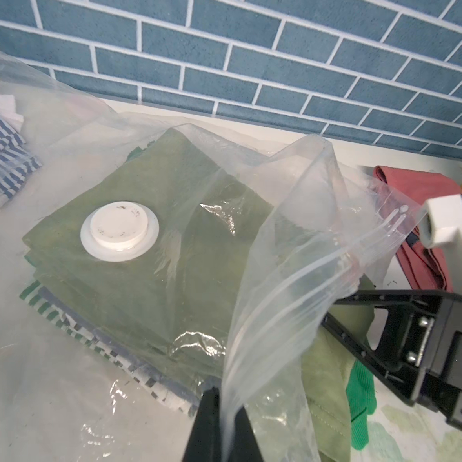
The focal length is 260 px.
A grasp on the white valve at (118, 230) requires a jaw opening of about 2.5 in.
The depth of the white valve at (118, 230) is 8.6 in.
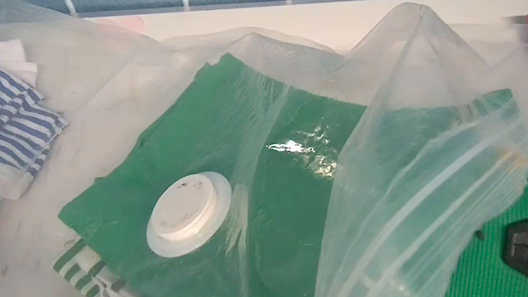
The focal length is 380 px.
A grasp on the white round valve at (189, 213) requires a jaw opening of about 1.6 in.
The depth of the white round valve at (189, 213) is 8.7 in.
